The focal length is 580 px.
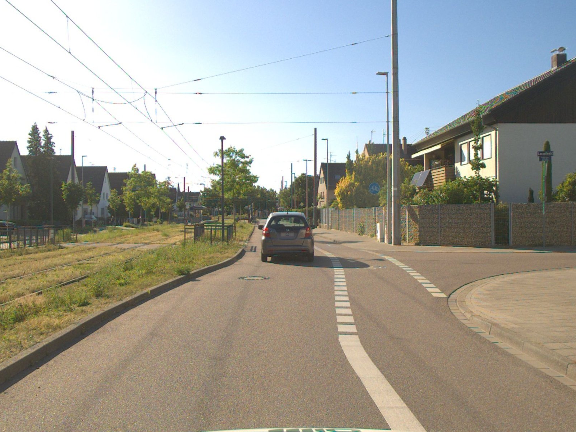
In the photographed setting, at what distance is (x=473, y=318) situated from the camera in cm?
881

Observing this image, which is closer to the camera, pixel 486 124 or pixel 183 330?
pixel 183 330

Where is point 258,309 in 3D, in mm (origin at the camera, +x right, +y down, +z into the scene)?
(-477, 1430, 9302)

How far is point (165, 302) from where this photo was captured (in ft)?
32.3

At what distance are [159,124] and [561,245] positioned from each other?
19.3m

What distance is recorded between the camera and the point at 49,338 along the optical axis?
6668mm

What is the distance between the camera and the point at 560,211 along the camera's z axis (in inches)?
990

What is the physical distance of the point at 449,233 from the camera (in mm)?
26987

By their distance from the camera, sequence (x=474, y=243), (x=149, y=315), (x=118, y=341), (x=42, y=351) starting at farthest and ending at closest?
1. (x=474, y=243)
2. (x=149, y=315)
3. (x=118, y=341)
4. (x=42, y=351)

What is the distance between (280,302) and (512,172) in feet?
76.4

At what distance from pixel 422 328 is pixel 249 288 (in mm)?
4735

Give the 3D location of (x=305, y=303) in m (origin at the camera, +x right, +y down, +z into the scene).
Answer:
(0.29, 1.43, 9.93)

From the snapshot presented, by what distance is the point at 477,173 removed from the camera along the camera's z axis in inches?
1296

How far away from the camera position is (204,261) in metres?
16.9

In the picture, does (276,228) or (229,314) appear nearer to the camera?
(229,314)

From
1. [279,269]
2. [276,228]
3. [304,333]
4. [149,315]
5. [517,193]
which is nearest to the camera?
[304,333]

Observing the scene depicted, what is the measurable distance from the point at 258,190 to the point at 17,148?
28879 millimetres

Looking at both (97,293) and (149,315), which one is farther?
(97,293)

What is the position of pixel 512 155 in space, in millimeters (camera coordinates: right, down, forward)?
(11551, -2948, 29918)

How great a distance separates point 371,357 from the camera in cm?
636

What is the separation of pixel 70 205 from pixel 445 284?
6145 centimetres

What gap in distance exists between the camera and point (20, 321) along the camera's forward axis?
7.95 metres

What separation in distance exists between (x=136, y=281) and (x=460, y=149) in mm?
27605
